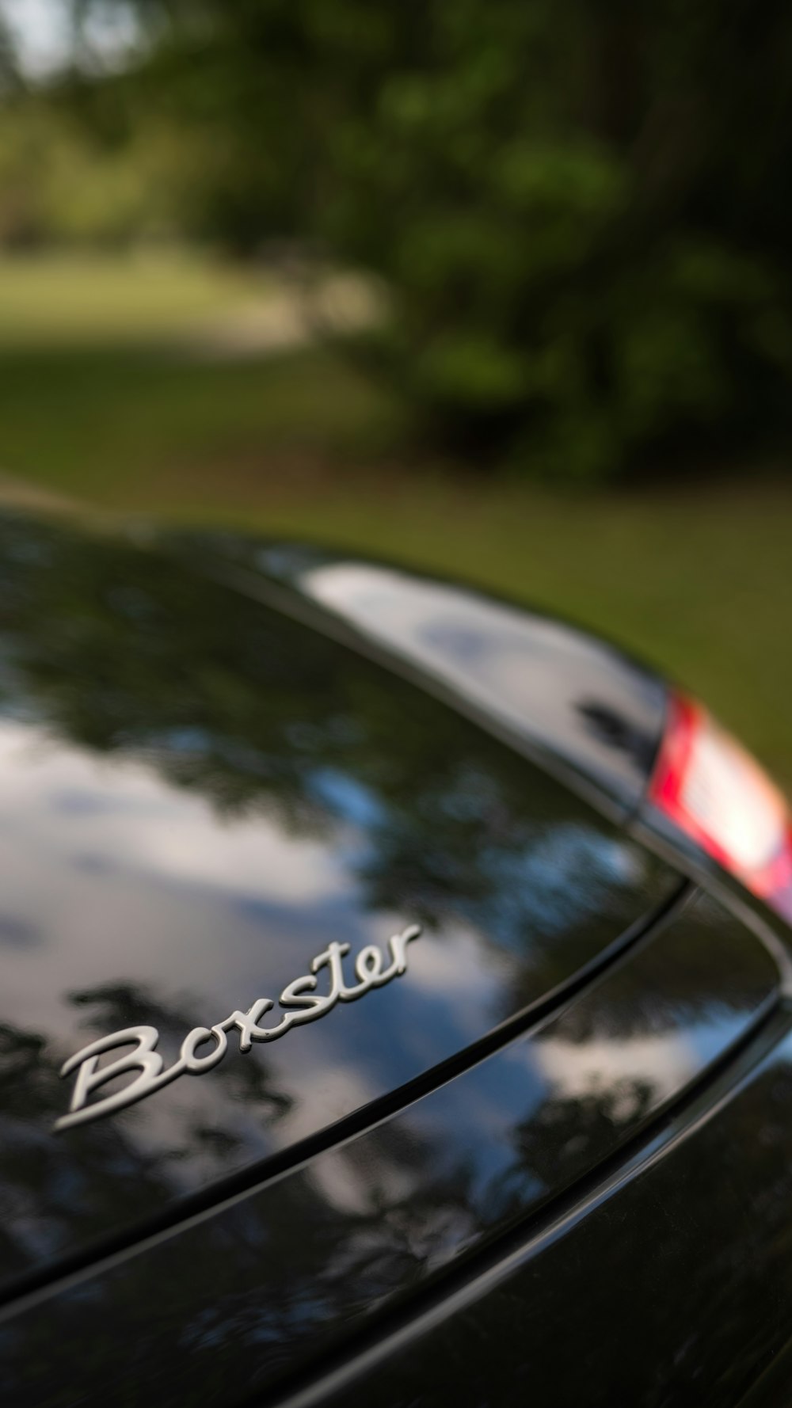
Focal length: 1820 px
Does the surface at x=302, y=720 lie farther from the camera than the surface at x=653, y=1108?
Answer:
Yes
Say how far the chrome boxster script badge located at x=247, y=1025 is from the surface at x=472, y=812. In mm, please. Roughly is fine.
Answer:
Around 205 mm
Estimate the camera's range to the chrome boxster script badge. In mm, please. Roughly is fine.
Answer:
Around 743 mm
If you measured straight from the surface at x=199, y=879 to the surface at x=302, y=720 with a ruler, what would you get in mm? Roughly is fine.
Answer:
Around 161 mm
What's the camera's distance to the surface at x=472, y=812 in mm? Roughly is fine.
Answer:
Around 905 mm
